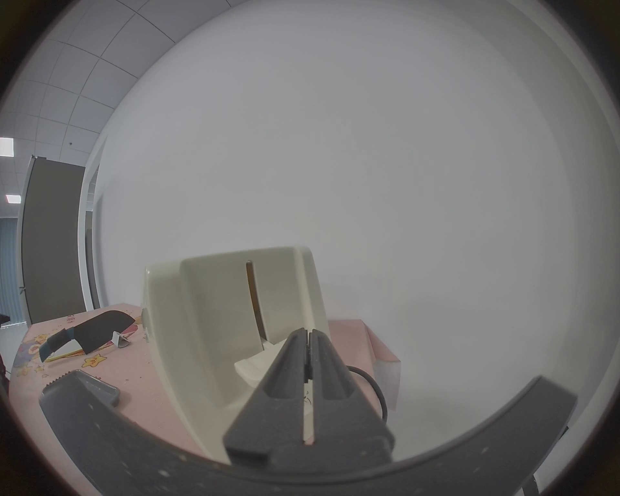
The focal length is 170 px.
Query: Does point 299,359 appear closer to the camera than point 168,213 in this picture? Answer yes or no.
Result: yes
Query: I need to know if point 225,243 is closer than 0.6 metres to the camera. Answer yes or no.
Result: yes
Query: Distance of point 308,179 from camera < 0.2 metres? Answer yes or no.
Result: no
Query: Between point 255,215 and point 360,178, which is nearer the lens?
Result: point 360,178
